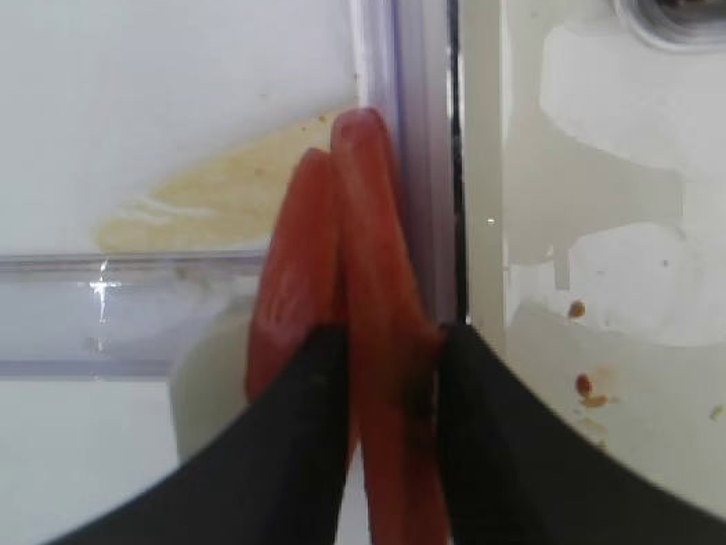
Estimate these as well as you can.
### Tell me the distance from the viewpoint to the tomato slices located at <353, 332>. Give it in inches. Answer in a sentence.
The camera is separated from the tomato slices located at <353, 332> by 4.5in.

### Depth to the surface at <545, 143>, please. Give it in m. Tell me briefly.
The surface at <545, 143> appears at a camera distance of 0.149m.

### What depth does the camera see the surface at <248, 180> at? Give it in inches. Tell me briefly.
The surface at <248, 180> is at a depth of 6.5in.

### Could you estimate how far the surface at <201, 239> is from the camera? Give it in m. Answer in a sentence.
The range from the camera to the surface at <201, 239> is 0.172m.

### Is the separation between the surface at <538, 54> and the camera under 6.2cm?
No

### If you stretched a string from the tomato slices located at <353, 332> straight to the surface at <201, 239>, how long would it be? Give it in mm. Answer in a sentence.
The surface at <201, 239> lies at a distance from the tomato slices located at <353, 332> of about 71mm.

